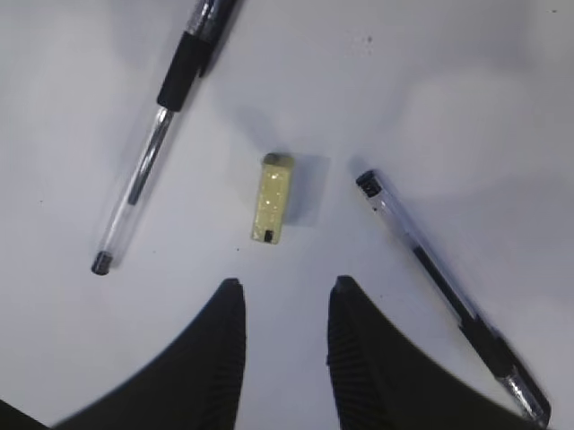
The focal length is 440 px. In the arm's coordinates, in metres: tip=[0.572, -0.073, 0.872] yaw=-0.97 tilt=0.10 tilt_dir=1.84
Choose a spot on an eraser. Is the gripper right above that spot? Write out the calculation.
Eraser: pixel (271, 210)
Spot straight below the gripper: (296, 191)
Error right in the image ≈ -0.009 m
Error up in the image ≈ 0.000 m
Image right, in the arm's axes = (cos(yaw), sin(yaw)) = (cos(-0.97), sin(-0.97)) = (0.565, -0.825)
Image up, in the arm's axes = (-sin(yaw), cos(yaw)) = (0.825, 0.565)
Move = error right × image right + error up × image up = -0.009 × (0.565, -0.825) + 0.000 × (0.825, 0.565) = (-0.005, 0.007) m
Goal = tip + move = (0.572, -0.073) + (-0.005, 0.007) = (0.567, -0.066) m
Length of the move = √((-0.005)² + 0.007²) = 0.009 m
Lined up (within 0.02 m)? 0.009 < 0.02, so yes
